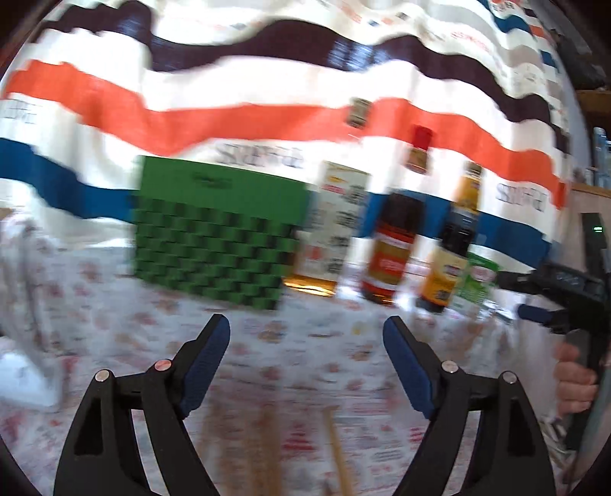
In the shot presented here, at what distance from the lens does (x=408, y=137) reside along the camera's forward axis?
272 millimetres

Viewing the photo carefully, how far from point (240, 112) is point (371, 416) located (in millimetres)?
449

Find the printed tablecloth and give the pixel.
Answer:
(94, 305)

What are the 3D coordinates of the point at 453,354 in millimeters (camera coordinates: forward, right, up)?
(329, 266, -178)

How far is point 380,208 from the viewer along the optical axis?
30.1 cm

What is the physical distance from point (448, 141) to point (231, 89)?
309 mm

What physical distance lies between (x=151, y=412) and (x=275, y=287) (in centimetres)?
18.2

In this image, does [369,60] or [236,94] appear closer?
[236,94]

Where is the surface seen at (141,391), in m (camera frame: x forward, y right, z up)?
(0.054, -0.054, -0.045)

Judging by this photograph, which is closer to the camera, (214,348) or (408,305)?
(214,348)

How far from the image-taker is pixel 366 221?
307 mm

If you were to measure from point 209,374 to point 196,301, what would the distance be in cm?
18.1

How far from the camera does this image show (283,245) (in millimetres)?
214

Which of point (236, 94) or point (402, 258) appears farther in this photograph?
point (402, 258)

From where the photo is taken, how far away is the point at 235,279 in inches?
8.64

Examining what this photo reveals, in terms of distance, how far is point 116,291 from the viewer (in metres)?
0.226

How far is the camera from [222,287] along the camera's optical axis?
221 mm

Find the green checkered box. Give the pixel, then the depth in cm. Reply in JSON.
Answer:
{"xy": [214, 237], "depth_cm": 20.3}

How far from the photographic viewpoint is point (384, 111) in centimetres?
26.0
